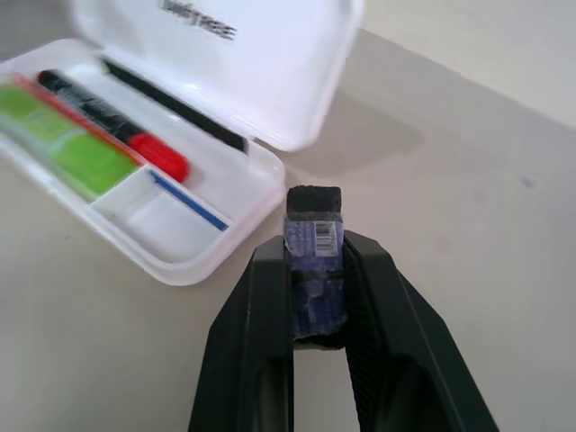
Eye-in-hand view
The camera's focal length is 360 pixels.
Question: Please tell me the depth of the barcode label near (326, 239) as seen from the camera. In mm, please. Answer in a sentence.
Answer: Measured from the camera, the barcode label near (326, 239) is 87 mm away.

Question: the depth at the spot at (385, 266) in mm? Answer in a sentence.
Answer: The distance from the camera to the spot at (385, 266) is 74 mm.

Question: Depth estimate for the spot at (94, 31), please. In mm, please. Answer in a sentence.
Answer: The spot at (94, 31) is at a depth of 238 mm.

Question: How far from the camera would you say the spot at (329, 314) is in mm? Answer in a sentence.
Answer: The spot at (329, 314) appears at a camera distance of 78 mm.

